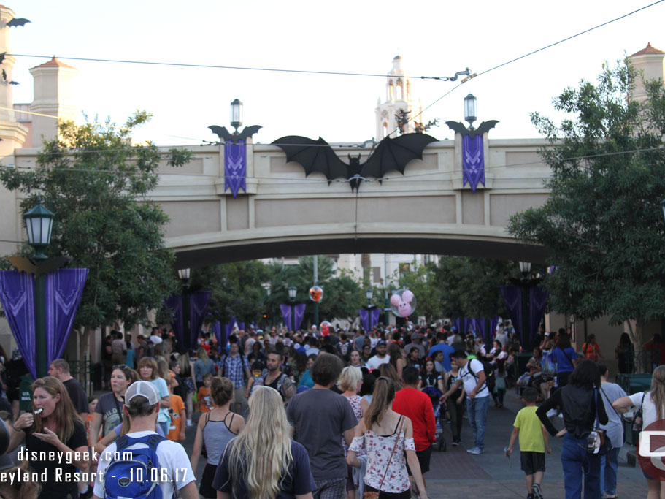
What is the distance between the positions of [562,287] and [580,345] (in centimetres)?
1291

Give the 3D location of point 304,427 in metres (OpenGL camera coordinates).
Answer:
(-0.22, -1.40, -6.71)

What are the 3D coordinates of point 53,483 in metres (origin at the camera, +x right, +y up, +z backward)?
(-1.94, -1.62, -5.94)

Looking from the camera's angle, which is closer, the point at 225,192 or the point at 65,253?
the point at 65,253

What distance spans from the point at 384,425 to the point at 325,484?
0.65 m

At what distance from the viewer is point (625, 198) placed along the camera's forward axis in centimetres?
1537

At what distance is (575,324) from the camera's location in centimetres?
2978

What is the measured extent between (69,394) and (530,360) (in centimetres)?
1382

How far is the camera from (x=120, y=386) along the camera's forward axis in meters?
7.79

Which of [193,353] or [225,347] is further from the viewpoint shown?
[225,347]

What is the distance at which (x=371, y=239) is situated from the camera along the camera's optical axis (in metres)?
21.5

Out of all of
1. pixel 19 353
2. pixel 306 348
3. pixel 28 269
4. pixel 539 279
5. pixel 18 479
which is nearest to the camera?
pixel 18 479

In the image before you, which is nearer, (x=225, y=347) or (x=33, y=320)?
(x=33, y=320)

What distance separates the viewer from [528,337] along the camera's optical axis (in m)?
24.3

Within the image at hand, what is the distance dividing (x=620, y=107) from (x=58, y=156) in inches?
438

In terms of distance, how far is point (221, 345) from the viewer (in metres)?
38.0

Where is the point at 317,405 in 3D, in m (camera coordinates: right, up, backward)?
(-0.12, -1.23, -6.75)

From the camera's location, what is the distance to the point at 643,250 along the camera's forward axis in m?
15.3

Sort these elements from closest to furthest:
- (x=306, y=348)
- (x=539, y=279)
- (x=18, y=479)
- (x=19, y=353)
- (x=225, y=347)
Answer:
(x=18, y=479) < (x=19, y=353) < (x=306, y=348) < (x=539, y=279) < (x=225, y=347)

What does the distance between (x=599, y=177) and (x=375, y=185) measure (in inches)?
246

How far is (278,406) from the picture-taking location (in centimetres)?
511

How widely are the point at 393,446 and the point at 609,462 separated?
3350mm

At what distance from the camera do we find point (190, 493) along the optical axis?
482 cm
